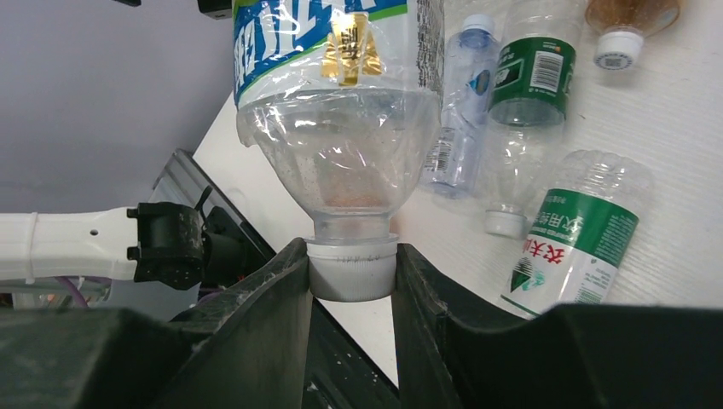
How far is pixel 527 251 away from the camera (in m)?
0.269

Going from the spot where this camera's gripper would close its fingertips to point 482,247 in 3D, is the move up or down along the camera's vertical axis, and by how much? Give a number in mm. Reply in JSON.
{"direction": "down", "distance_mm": 23}

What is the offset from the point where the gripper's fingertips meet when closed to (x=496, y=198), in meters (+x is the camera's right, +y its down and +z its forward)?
(0.126, -0.022, 0.180)

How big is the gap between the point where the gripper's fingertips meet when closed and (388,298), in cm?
24.5

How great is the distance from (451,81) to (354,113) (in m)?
0.283

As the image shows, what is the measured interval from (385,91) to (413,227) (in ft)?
0.980

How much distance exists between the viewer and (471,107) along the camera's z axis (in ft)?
1.096

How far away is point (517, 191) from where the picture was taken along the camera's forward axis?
12.28 inches

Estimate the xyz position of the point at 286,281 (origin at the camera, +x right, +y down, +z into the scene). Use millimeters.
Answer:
(-19, 21, 97)

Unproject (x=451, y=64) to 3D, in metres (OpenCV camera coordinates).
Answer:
(0.090, -0.134, 0.354)

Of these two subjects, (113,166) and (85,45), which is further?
(113,166)

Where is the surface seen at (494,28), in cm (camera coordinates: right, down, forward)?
(13.3, -17.1, 35.9)

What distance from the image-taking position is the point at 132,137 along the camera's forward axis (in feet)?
2.015

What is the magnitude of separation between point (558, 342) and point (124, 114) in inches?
27.43

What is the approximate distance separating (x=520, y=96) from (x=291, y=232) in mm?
307

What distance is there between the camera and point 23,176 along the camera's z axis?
1.796ft

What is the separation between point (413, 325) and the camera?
9.3 cm

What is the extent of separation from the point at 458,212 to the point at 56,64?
56.3cm

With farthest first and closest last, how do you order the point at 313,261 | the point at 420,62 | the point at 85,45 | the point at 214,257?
the point at 85,45
the point at 214,257
the point at 313,261
the point at 420,62

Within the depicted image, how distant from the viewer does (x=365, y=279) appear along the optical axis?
0.115 metres

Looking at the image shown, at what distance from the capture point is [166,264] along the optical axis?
37.9cm

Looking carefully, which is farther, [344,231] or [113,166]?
[113,166]

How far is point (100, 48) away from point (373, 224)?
1.934ft

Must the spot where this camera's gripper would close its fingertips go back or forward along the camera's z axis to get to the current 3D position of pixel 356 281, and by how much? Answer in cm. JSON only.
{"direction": "back", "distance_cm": 3.5}

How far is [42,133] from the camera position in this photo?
1.745 ft

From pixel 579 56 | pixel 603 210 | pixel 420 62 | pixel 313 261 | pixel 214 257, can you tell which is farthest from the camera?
pixel 214 257
